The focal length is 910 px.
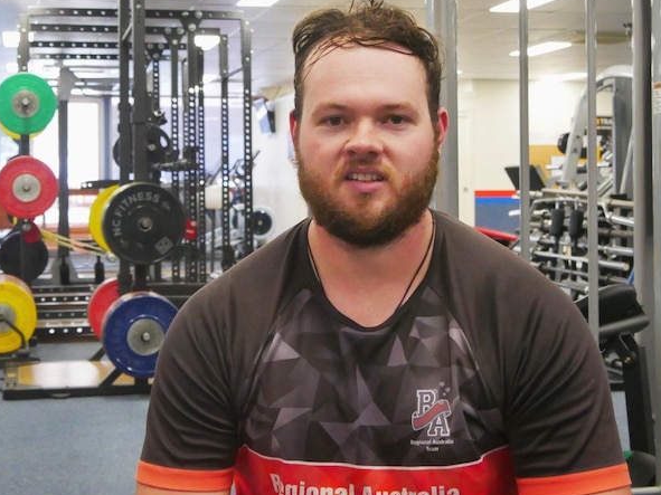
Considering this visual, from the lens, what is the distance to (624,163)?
4378mm

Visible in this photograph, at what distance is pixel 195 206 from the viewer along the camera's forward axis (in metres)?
6.90

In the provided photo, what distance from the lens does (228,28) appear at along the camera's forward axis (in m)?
8.87

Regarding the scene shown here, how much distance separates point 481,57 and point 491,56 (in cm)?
14

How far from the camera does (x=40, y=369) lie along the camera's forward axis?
16.1ft

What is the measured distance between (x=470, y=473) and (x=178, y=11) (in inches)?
213

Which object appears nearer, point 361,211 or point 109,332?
point 361,211

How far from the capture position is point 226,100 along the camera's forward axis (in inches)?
263

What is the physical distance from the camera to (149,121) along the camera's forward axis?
18.8 ft

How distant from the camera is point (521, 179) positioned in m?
1.70

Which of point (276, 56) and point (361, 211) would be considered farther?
point (276, 56)

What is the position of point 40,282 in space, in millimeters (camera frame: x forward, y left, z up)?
(7877, 2459, -293)

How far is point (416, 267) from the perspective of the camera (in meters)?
1.24

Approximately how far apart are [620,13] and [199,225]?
3.98 metres

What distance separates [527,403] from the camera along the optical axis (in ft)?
3.76

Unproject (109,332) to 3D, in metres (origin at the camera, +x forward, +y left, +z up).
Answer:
(4.22, 1.01, -0.39)

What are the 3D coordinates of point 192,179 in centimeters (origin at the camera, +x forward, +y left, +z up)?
(708, 106, 53)

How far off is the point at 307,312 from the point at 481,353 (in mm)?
237

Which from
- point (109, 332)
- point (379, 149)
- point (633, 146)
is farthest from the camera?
point (109, 332)

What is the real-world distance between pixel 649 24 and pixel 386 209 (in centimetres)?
89

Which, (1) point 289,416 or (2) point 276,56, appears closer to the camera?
(1) point 289,416

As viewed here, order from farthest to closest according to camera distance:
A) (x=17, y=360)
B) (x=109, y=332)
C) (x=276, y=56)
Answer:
(x=276, y=56) > (x=17, y=360) > (x=109, y=332)

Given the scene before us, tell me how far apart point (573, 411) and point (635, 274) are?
88 cm
